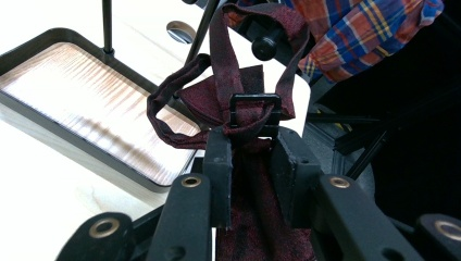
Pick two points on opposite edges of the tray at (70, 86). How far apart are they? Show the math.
Actual size ≈ 10.5 cm
Edges: (74, 144), (121, 63)
Size in pixels = √((121 - 74)² + (144 - 63)²) = 94 px
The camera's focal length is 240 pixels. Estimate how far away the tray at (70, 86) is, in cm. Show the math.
Distance from the camera = focal length · actual size / size in pixels = 240 · 10.5 / 94 = 26.8 cm
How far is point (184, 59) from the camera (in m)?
0.350
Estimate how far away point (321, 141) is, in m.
1.360
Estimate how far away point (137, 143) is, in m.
0.256
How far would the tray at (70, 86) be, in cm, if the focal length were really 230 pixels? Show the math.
Distance from the camera = focal length · actual size / size in pixels = 230 · 10.5 / 94 = 25.7 cm
